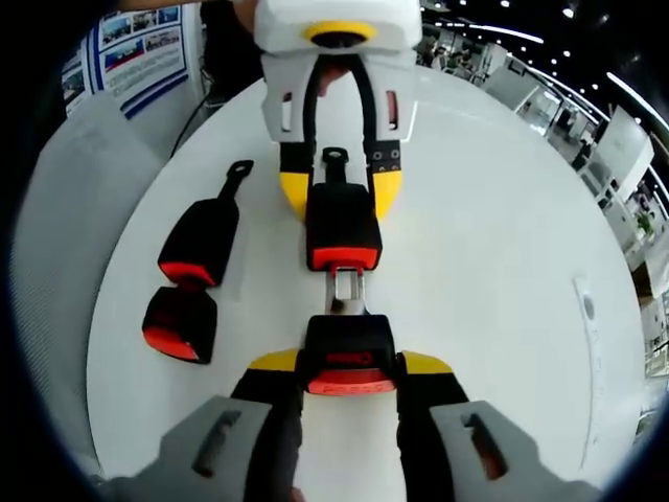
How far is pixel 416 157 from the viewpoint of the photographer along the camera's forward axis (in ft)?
0.83

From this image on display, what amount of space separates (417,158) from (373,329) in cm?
22.8

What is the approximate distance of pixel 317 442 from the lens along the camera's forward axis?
97 millimetres

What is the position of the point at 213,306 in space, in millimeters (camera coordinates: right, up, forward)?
(-86, -35, 128)

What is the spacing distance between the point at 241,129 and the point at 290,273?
0.889ft

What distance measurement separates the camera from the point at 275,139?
0.416 ft

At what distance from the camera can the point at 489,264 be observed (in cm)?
17.4

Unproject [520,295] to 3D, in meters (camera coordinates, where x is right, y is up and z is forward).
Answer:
(0.170, -0.039, 0.158)

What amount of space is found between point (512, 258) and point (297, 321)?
0.21 metres

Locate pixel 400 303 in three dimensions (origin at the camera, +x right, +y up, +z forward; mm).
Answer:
(42, -35, 150)

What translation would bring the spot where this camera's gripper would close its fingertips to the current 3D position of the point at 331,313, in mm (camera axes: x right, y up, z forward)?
(-10, 26, 8)

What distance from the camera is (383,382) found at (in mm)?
99

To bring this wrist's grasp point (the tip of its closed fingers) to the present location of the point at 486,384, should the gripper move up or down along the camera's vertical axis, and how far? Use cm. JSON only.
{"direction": "down", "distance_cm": 3.5}

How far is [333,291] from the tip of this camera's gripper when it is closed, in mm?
43

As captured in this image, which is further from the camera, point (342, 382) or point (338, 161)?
point (338, 161)

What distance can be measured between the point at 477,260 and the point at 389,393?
137 millimetres

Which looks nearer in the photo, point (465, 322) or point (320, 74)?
point (320, 74)

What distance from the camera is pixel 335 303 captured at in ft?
0.45

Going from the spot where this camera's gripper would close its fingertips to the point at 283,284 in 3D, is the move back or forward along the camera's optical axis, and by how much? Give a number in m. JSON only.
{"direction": "forward", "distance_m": 0.027}

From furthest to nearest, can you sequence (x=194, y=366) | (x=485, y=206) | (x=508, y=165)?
(x=508, y=165)
(x=485, y=206)
(x=194, y=366)

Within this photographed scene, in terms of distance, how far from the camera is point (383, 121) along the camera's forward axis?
0.12 metres

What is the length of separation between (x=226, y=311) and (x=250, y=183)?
0.13 m

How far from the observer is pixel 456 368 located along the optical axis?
0.12m

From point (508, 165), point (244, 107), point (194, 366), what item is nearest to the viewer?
point (194, 366)

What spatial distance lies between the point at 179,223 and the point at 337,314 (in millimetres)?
140

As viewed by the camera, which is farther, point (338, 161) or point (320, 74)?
point (338, 161)

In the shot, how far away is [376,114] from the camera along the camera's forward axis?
116 mm
